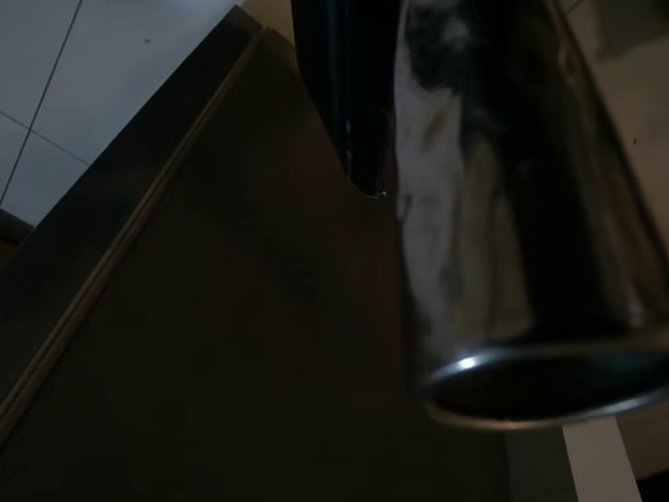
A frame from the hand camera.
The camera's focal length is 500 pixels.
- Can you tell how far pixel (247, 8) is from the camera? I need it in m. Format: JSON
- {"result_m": 0.695}
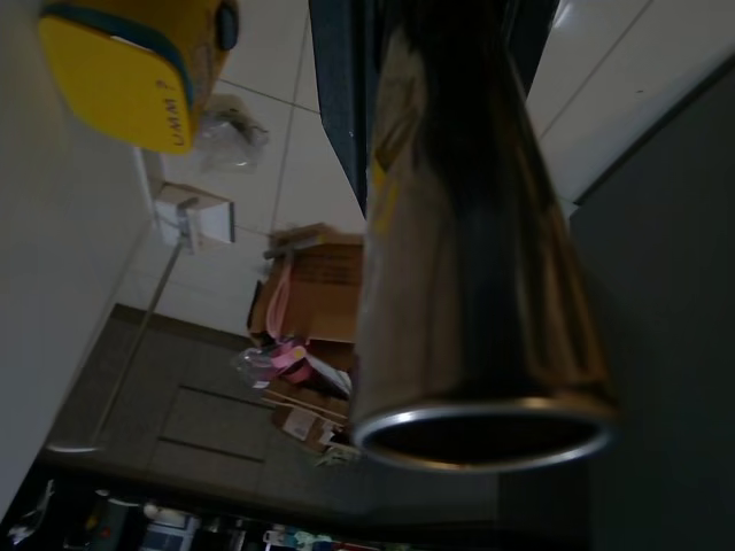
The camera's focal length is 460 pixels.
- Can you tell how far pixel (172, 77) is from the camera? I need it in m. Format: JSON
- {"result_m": 0.677}
